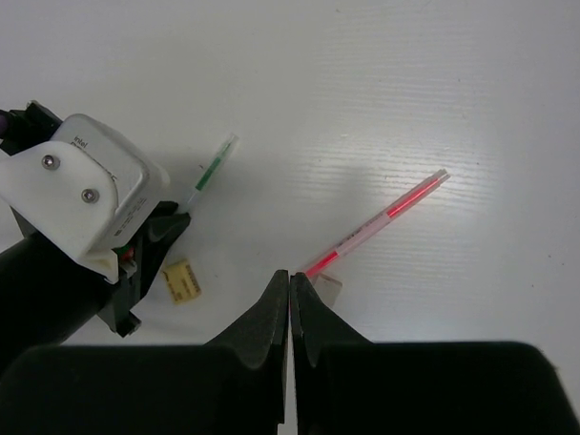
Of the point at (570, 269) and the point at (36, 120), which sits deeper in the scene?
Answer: The point at (570, 269).
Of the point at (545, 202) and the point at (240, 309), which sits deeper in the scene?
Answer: The point at (240, 309).
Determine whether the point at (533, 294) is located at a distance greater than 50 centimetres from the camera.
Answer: Nope.
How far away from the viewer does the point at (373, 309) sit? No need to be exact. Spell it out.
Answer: Twenty-nine centimetres.
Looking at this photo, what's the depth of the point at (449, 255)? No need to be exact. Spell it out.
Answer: Twenty-eight centimetres.
